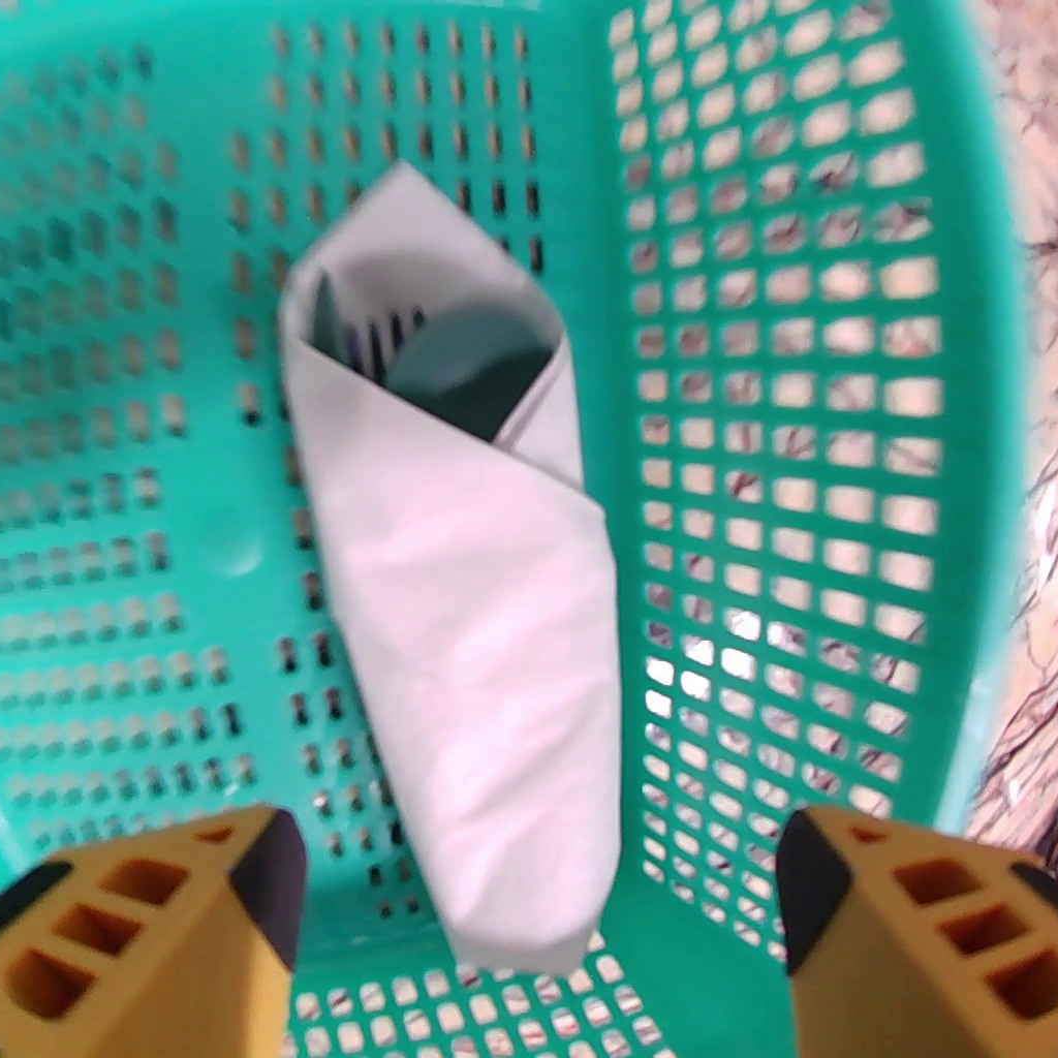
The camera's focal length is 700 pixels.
Which half of the picture (left or right) would you mask so that the part of the teal basket @ <800, 311> disappears?
Answer: Right
If you stood in front of the camera looking at it, would the teal basket @ <800, 311> be on your right?
Answer: No
